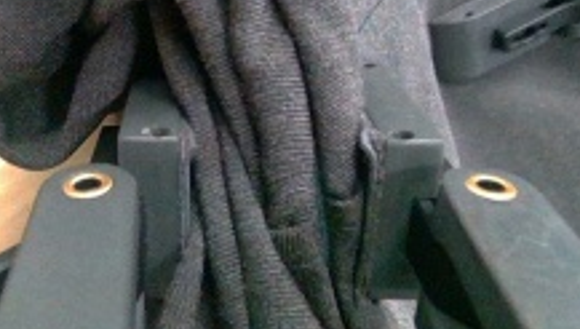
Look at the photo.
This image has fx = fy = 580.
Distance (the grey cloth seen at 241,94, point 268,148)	0.9 cm
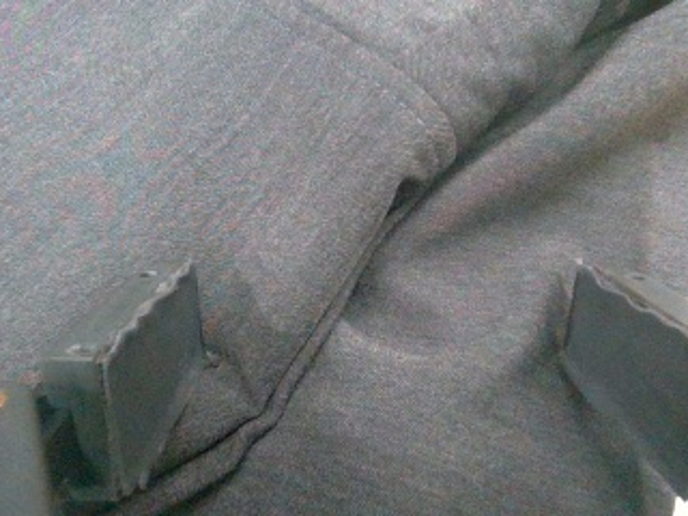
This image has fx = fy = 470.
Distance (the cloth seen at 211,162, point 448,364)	7.2 cm
